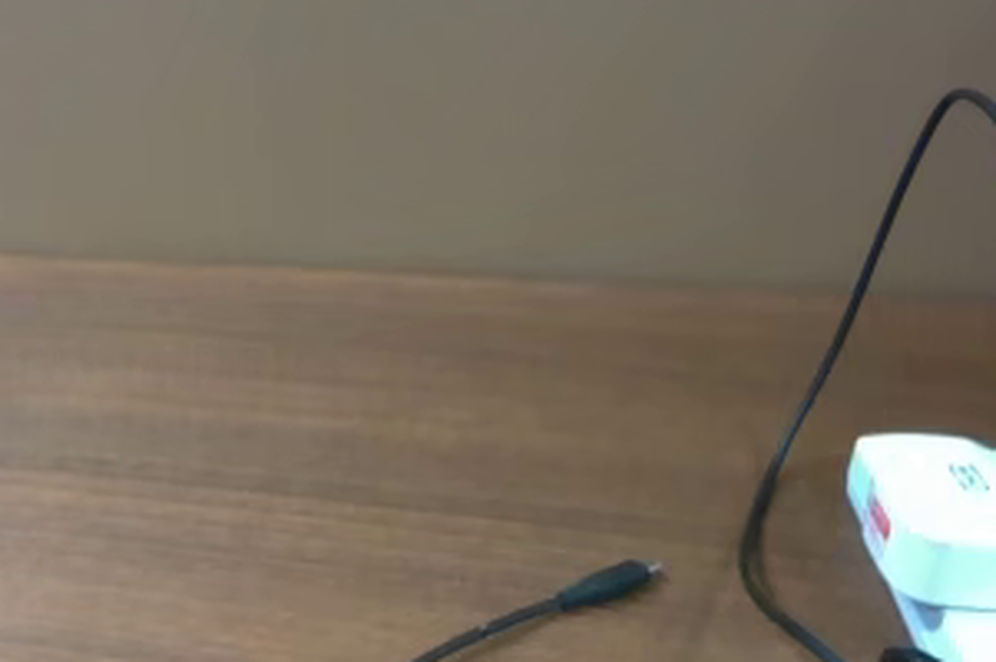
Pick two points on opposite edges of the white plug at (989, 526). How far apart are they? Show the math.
True span ≈ 5.1 cm
Endpoints: (989, 448), (989, 607)
Apparent span = 607 - 448 = 159 px
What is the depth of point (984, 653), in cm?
31.1
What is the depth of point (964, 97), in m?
0.532
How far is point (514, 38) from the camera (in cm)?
57.6
